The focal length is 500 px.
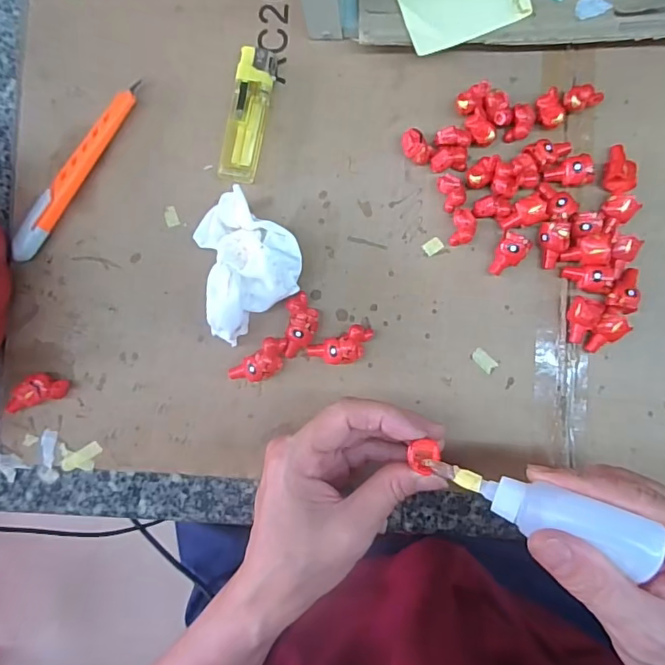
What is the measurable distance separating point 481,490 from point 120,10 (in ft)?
1.165

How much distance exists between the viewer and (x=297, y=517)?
23.9cm

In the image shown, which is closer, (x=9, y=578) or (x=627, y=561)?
(x=627, y=561)

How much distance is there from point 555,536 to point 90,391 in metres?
0.269

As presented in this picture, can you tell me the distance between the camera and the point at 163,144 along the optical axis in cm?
31.5

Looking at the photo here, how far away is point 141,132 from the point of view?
31.5 centimetres

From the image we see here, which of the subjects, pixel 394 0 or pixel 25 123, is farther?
pixel 25 123

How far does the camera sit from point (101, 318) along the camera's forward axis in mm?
316

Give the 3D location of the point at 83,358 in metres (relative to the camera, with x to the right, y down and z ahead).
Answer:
(-0.155, 0.016, 0.315)

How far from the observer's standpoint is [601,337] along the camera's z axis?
280 mm

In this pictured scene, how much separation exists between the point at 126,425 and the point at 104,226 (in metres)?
0.125

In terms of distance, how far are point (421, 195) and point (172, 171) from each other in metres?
0.154

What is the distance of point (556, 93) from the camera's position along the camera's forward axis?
28.4 cm

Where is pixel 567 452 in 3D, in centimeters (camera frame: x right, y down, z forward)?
(13.4, 6.8, 28.8)

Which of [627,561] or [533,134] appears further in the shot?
[533,134]

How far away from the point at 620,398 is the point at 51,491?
35.0 centimetres

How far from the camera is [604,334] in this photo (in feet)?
0.914

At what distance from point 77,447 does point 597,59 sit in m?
0.393

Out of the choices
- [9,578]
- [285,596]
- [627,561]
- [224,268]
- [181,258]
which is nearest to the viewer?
[627,561]

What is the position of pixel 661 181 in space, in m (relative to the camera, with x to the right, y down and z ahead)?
(0.190, -0.087, 0.290)

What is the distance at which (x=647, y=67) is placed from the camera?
29.3 centimetres

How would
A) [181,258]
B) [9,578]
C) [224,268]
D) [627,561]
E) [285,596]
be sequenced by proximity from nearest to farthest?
1. [627,561]
2. [285,596]
3. [224,268]
4. [181,258]
5. [9,578]

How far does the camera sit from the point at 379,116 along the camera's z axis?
307mm
